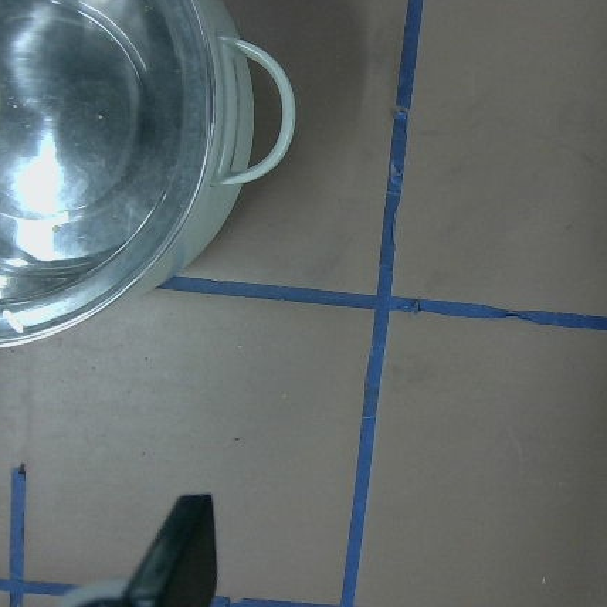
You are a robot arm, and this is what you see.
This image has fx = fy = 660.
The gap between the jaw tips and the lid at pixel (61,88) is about 34 cm.
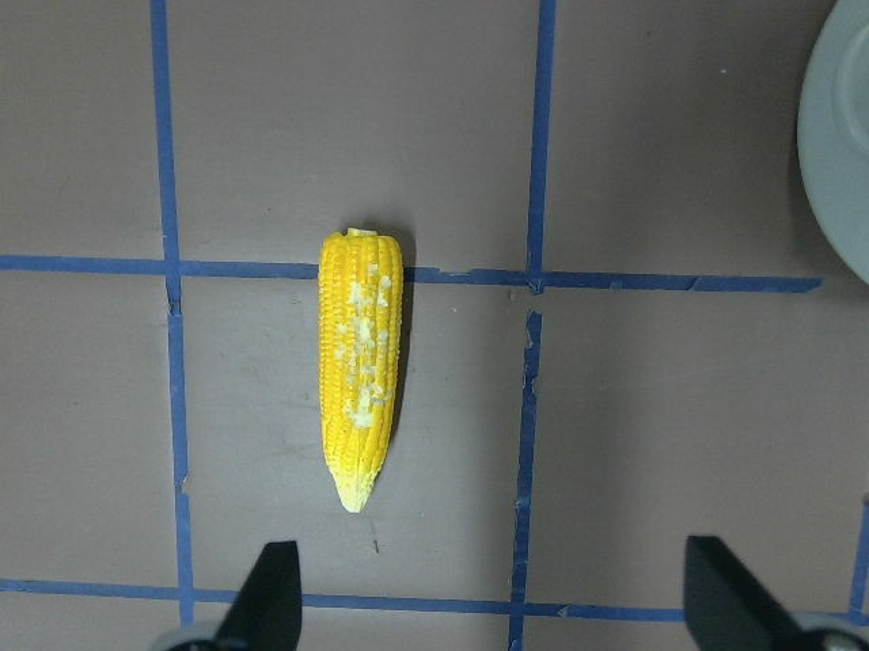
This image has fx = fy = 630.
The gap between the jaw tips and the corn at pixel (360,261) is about 24 cm.
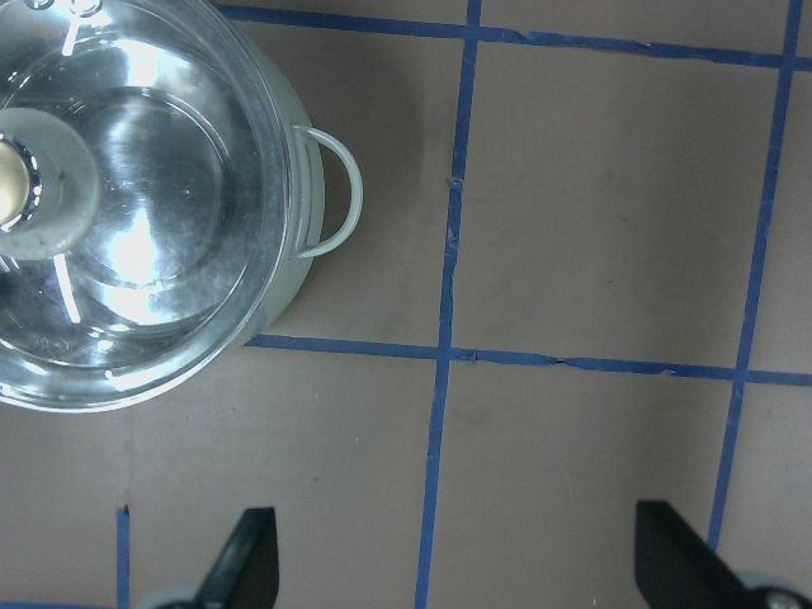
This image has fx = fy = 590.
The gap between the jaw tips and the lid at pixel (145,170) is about 33 cm.
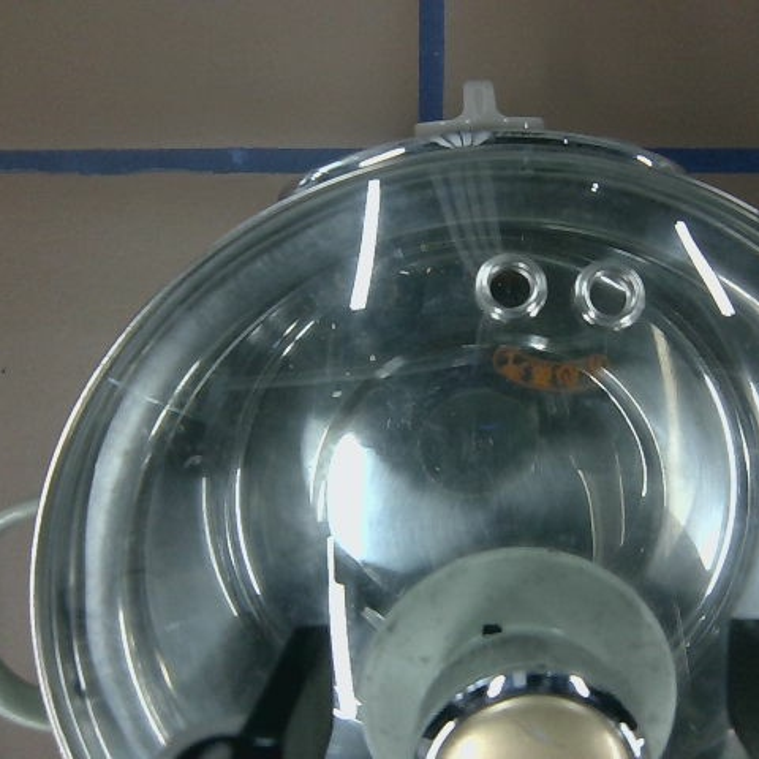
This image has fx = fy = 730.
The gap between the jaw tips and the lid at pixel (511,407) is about 9 cm.
